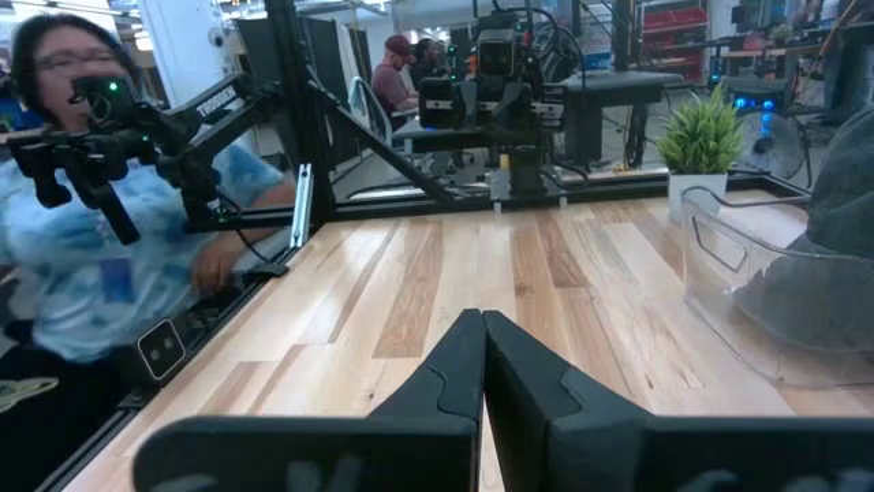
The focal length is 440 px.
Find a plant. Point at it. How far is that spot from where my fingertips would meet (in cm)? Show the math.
Where the fingertips would meet: pixel (481, 323), depth ~ 10.9 cm
Plant: pixel (699, 144), depth ~ 55.4 cm
Ahead = object depth - fingertip depth = 55.4 - 10.9 = 44.5 cm
Right of the fingertips ~ 31.9 cm
Down from the fingertips ~ -14.9 cm
Distance = sqrt(ahead**2 + right**2 + down**2) = sqrt(44.5**2 + 31.9**2 + (-14.9)**2) = 56.7 cm
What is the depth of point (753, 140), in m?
3.11
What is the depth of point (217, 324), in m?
0.49
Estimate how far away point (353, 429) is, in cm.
3.5
